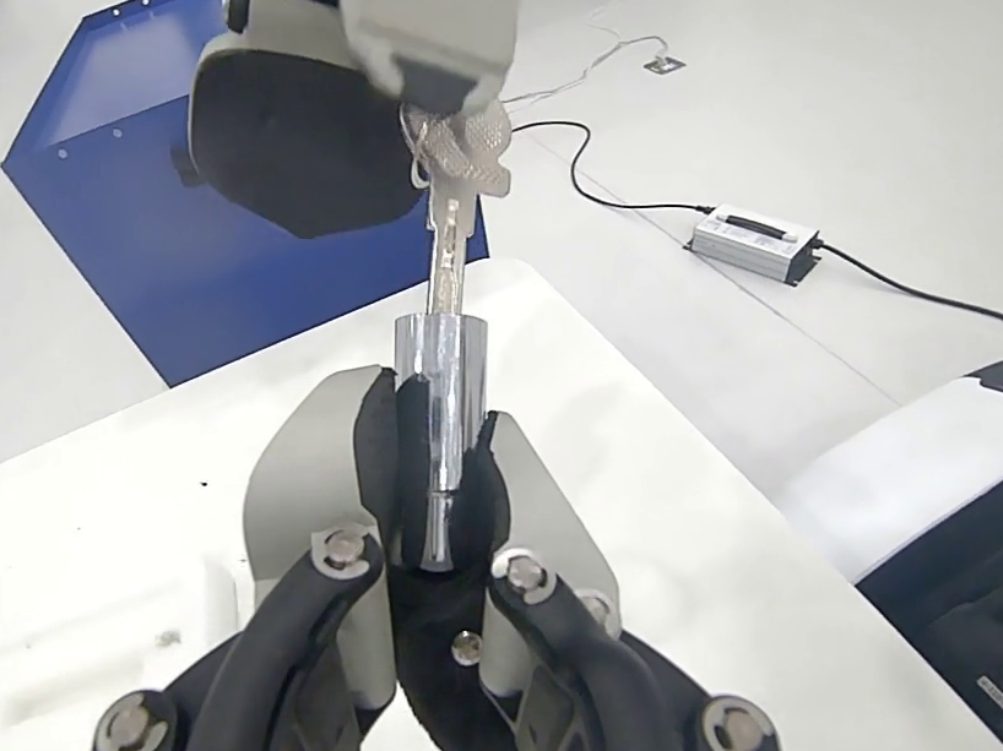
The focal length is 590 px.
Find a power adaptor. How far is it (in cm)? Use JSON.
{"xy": [781, 251], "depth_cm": 132.9}
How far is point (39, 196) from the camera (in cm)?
50.4
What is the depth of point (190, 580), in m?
0.381
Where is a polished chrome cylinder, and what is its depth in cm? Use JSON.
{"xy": [443, 349], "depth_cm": 11.0}
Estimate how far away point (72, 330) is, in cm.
180.4
